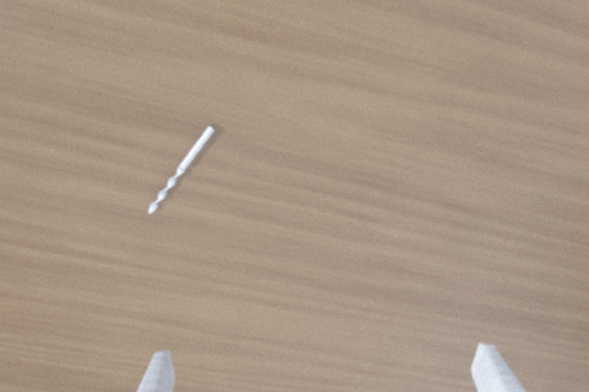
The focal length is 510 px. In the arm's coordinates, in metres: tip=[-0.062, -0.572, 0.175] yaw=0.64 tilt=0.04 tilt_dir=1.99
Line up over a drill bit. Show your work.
Drill bit: at (184, 165)
Spot straight below the gripper: (300, 145)
Error right in the image ≈ -0.055 m
Error up in the image ≈ -0.007 m
Image right, in the arm's axes = (cos(yaw), sin(yaw)) = (cos(0.64), sin(0.64)) = (0.802, 0.597)
Image up, in the arm's axes = (-sin(yaw), cos(yaw)) = (-0.597, 0.802)
Move = error right * image right + error up * image up = -0.055 * (0.802, 0.597) + (-0.007) * (-0.597, 0.802) = (-0.040, -0.038) m
Goal = tip + move = (-0.062, -0.572) + (-0.040, -0.038) = (-0.102, -0.610) m
Distance to move = sqrt((-0.040)^2 + (-0.038)^2) = 0.055 m
Lined up before the move (within 0.02 m)? 0.055 >= 0.02, so no
